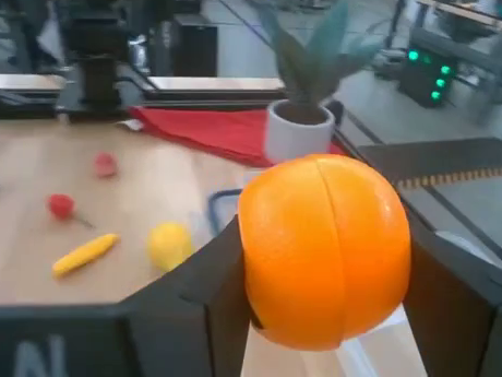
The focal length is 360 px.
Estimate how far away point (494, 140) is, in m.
2.77
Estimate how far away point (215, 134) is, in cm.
56.9
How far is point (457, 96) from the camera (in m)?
3.36
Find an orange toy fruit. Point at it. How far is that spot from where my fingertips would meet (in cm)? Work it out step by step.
Where the fingertips would meet: at (329, 239), depth ≈ 10.9 cm
Orange toy fruit: at (323, 220), depth ≈ 8.3 cm
Forward = object depth - fingertip depth = 8.3 - 10.9 = -2.6 cm
Right of the fingertips ≈ -0.4 cm
Down from the fingertips ≈ -0.9 cm
Distance = √(forward² + right² + down²) = √((-2.6)² + (-0.4)² + (-0.9)²) = 2.8 cm
